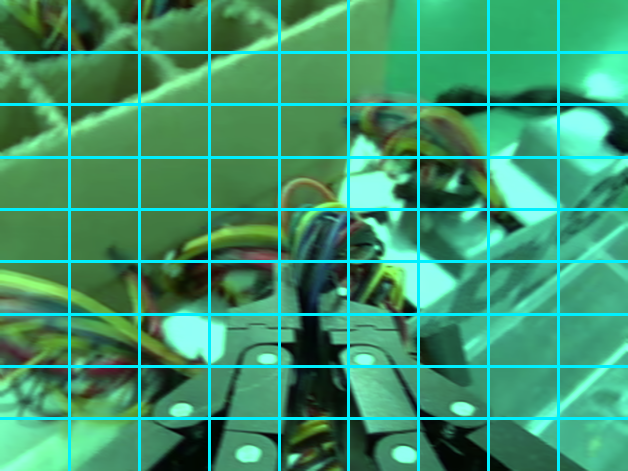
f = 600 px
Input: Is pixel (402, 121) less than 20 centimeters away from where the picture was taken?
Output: no
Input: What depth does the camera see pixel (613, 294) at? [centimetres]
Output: 55.7 centimeters
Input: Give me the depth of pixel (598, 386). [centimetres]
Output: 50.4 centimeters
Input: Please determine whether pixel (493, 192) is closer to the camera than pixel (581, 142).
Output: yes
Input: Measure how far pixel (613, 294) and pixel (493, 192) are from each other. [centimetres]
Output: 24.5 centimeters
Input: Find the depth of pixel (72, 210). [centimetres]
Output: 39.5 centimeters
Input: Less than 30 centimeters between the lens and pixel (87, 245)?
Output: no
